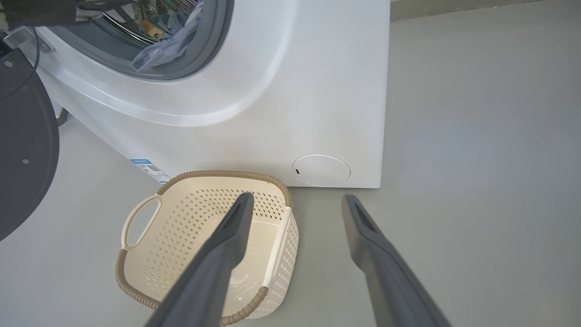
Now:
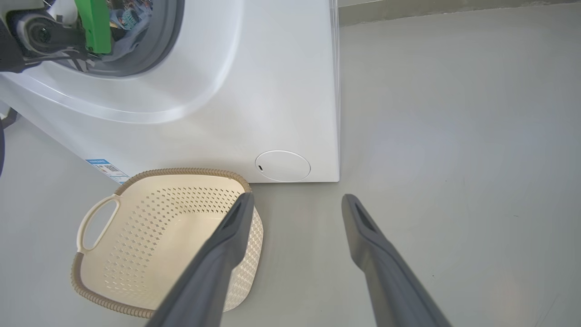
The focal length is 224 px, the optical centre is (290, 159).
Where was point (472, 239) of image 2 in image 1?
[534, 257]
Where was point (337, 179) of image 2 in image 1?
[377, 185]
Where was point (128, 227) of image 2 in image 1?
[168, 226]
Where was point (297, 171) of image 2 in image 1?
[336, 176]
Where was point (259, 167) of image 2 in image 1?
[296, 171]
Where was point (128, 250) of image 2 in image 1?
[167, 248]
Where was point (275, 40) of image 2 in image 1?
[327, 39]
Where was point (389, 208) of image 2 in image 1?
[437, 219]
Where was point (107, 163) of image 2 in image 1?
[149, 163]
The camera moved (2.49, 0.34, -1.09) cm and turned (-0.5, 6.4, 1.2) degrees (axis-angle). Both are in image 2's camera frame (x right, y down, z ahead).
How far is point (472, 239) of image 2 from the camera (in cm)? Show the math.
In image 1: (534, 257)
Lens distortion: too large to triangulate
Estimated depth ≈ 35.4 cm
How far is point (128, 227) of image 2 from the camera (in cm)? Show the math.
In image 1: (168, 226)
Lens distortion: small
Corrected for the turn = (168, 226) rotated by (0.5, -6.4, -1.2) degrees = (135, 232)
Shift in x = 135 - 128 = 7 px, too small to triangulate
Estimated depth ≈ 41.7 cm
